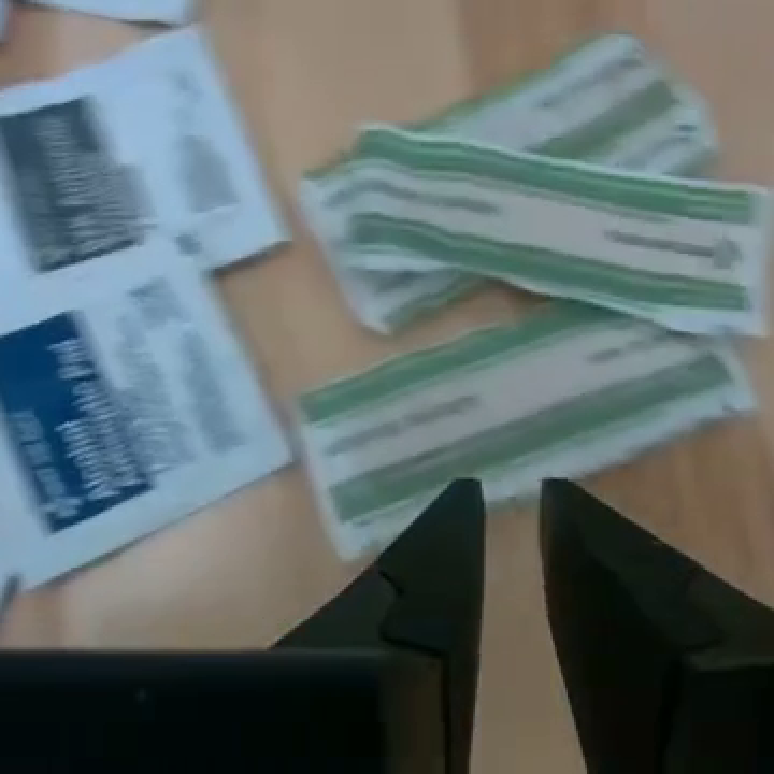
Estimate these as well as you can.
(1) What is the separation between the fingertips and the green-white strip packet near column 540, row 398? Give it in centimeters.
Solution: 2.9 centimeters
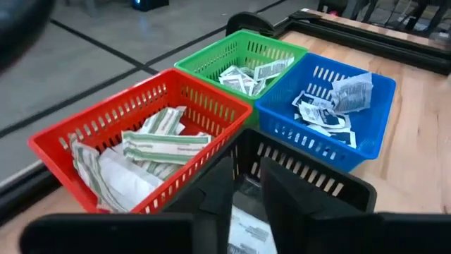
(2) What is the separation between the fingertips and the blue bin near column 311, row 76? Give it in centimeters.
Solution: 25.1 centimeters
